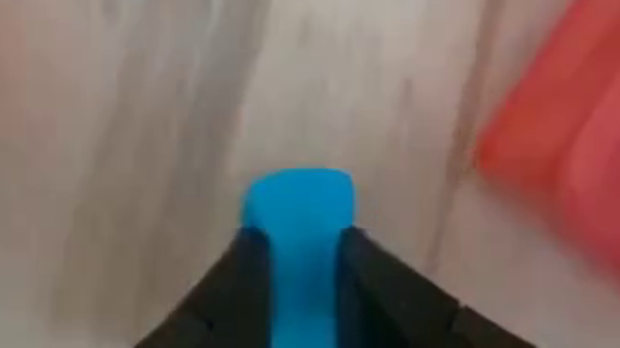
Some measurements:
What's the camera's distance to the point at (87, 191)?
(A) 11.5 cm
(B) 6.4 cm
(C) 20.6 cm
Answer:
A
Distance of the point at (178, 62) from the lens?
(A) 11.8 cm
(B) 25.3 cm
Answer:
A
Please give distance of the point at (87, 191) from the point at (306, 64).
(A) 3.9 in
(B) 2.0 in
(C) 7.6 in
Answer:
B
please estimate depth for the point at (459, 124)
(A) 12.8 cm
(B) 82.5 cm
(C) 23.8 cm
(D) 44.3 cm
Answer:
A
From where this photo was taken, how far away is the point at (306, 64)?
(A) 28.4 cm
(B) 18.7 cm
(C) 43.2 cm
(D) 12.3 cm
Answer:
D
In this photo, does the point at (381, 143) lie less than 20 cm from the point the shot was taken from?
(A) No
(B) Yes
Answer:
B
